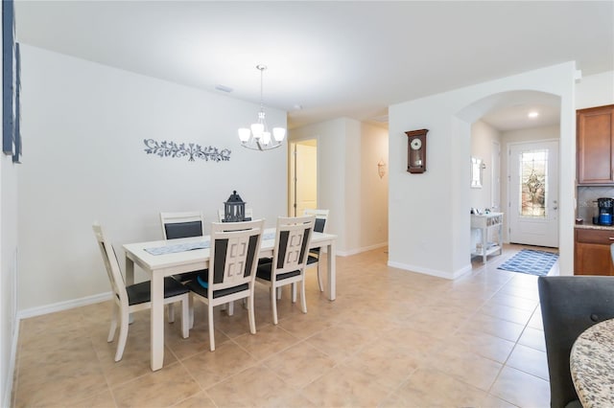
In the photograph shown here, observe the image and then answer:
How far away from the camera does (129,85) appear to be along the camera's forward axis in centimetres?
336

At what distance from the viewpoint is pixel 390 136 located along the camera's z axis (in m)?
4.66

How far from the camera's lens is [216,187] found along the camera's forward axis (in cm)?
414

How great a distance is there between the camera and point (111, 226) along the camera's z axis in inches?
129

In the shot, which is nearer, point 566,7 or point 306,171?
point 566,7

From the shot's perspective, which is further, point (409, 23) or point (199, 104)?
point (199, 104)

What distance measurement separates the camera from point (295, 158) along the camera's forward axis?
6.21 metres

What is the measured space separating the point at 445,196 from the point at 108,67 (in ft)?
14.8

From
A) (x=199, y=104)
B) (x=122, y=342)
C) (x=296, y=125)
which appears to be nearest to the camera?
(x=122, y=342)

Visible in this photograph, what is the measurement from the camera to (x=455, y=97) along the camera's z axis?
3.93 meters

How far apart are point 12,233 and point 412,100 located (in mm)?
4657

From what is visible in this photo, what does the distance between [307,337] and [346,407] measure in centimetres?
82

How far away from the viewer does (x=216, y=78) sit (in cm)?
351

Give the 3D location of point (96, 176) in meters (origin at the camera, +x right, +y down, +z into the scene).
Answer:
(-2.33, -0.30, 3.17)

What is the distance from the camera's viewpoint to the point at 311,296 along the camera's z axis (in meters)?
3.40

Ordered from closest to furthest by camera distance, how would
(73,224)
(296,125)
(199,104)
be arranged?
(73,224), (199,104), (296,125)

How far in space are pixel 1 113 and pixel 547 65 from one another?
4.55m

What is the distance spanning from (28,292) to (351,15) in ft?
13.0

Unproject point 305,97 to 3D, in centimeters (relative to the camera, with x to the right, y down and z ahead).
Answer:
(-2, -156, 418)

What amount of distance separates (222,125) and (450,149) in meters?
3.26

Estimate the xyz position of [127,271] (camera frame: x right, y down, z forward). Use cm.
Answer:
(-166, 62, 264)

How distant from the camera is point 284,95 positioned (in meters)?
4.12

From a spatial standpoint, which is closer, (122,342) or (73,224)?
(122,342)
